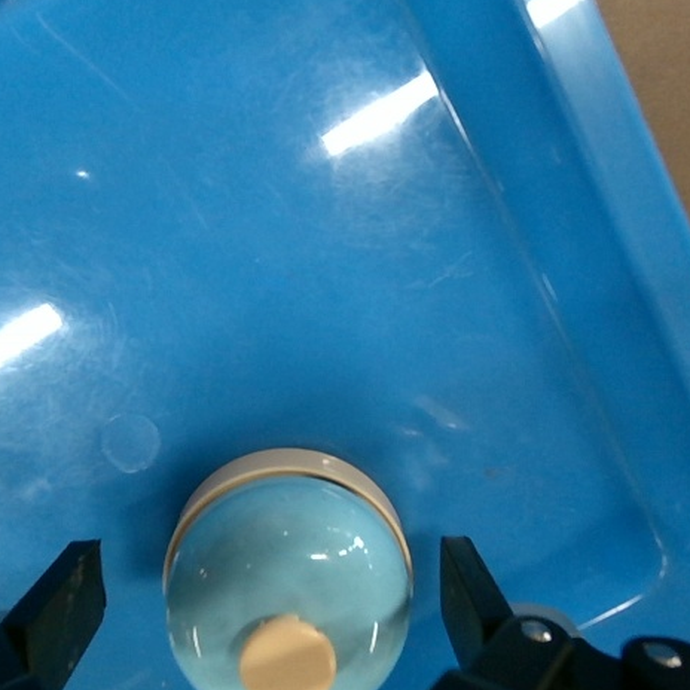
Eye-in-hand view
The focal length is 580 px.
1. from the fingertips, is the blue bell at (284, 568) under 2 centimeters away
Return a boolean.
False
